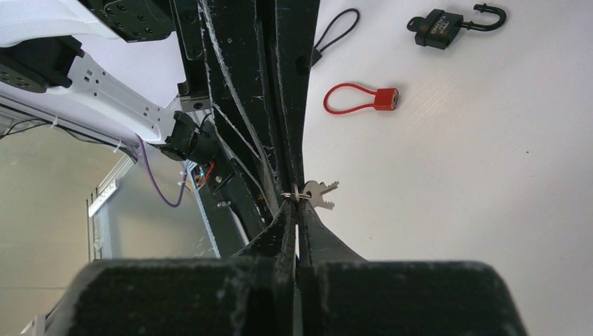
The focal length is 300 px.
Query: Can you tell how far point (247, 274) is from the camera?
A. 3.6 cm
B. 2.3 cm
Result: A.
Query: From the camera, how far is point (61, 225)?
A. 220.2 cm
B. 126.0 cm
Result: B.
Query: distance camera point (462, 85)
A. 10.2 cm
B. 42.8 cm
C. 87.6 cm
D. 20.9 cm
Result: B.
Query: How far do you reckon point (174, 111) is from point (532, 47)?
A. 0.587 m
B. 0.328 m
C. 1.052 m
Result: A.
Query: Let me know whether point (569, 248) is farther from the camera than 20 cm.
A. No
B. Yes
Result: B.
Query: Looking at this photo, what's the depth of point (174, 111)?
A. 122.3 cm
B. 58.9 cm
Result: B.
